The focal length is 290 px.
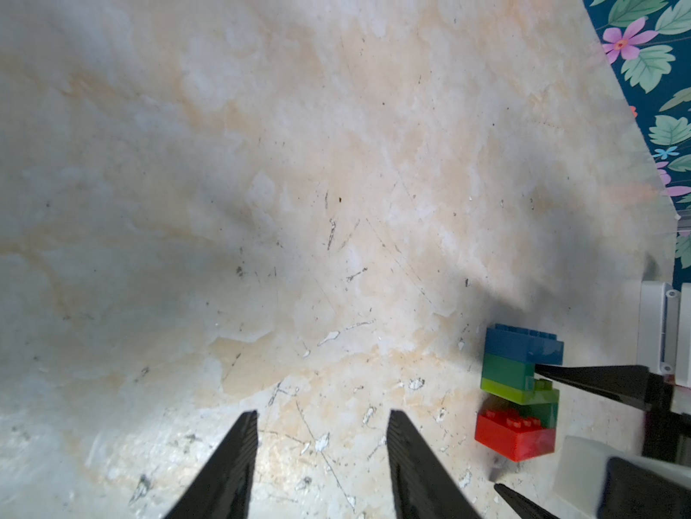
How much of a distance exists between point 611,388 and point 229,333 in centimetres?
24.3

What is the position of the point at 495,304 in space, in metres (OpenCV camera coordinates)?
(0.130, 0.037, 0.262)

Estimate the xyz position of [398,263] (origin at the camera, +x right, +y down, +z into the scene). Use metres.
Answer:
(0.034, 0.003, 0.197)

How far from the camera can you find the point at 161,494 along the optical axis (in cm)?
11.7

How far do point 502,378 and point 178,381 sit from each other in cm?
23.0

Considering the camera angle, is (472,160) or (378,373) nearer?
(378,373)

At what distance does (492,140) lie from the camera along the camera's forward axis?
10.36 inches

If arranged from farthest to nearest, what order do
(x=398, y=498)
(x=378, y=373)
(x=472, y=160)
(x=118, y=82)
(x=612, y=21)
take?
(x=612, y=21) > (x=472, y=160) > (x=378, y=373) > (x=118, y=82) > (x=398, y=498)

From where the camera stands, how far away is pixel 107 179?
0.109 m

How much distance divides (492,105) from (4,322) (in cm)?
33.5

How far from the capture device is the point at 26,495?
9.4 centimetres

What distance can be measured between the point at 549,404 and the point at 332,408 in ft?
0.632

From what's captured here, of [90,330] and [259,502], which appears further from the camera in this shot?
[259,502]

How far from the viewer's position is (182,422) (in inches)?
4.83

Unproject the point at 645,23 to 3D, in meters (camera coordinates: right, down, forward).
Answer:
(0.382, -0.282, 0.401)

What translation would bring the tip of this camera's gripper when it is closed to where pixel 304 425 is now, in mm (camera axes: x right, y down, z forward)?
(-16, 34, 61)

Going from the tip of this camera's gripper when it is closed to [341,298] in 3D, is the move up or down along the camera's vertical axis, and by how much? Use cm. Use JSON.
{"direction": "up", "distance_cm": 3.0}

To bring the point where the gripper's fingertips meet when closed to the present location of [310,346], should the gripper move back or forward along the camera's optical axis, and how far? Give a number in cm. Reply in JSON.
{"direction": "forward", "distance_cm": 6.4}

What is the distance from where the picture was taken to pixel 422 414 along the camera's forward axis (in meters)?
0.208

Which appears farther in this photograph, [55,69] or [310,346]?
[310,346]

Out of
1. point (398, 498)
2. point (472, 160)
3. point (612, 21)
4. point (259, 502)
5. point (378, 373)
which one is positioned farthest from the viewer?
point (612, 21)

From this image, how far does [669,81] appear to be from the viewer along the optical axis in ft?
1.491

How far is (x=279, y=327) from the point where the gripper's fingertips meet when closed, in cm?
6.4

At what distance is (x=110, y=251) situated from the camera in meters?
0.109

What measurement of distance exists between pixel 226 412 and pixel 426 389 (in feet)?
0.458

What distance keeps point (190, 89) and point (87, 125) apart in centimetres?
4.3

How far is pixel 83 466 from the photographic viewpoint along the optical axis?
0.339ft
